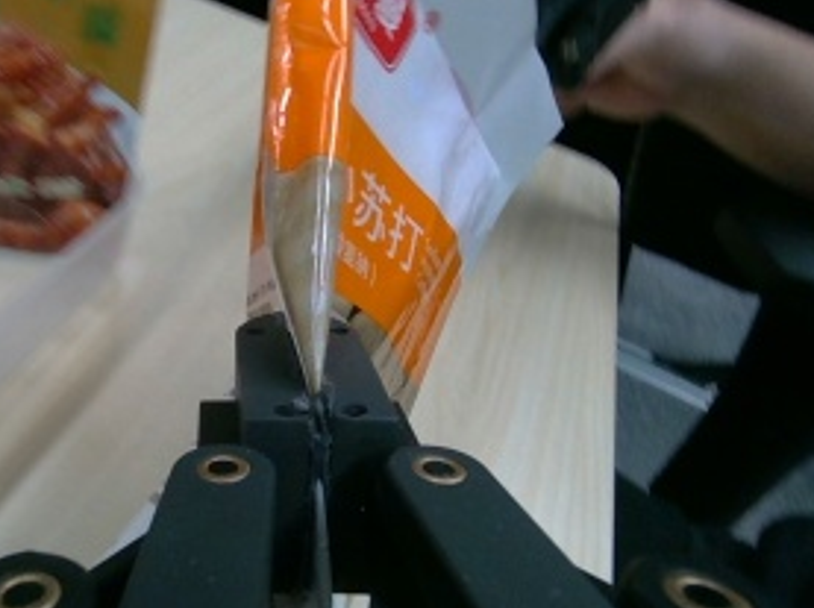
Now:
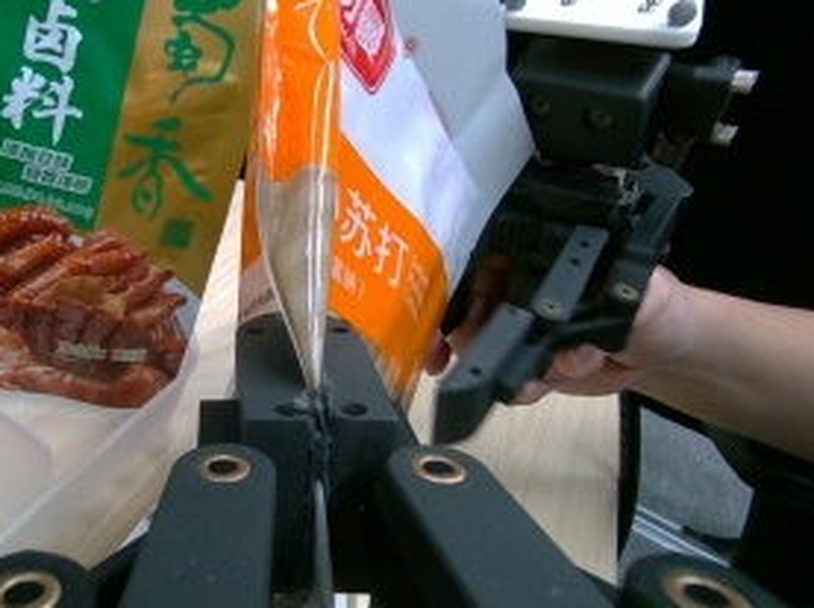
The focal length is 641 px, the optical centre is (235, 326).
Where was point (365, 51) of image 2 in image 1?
moved
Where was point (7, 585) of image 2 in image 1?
on the gripper
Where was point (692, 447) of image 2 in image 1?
[666, 278]
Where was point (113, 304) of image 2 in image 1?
[30, 123]
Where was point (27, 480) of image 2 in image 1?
out of view
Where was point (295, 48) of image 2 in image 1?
moved
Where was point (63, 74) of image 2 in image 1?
out of view
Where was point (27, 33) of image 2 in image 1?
out of view
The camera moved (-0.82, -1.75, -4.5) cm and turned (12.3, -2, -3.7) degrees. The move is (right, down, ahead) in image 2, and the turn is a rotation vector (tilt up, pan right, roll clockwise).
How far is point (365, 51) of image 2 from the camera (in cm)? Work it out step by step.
Same point in image 1: it moved, so can't triangulate
Depth by eye ≈ 11.4 cm
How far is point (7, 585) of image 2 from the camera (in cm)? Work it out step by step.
Same point in image 1: it moves with the camera, so can't triangulate
Depth by eye ≈ 5.6 cm
